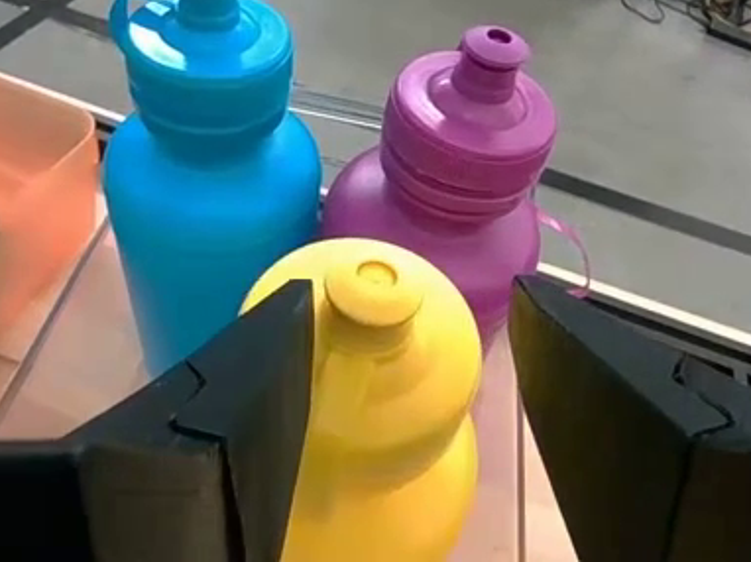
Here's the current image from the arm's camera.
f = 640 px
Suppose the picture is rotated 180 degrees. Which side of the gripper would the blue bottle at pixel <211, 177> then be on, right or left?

Right.

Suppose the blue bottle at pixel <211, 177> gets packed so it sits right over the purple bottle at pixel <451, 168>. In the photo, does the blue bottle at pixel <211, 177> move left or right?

Right.

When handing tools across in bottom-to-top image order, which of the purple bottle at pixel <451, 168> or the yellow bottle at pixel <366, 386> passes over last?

The purple bottle.

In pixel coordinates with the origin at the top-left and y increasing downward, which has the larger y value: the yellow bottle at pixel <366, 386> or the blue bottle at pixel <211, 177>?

The yellow bottle.

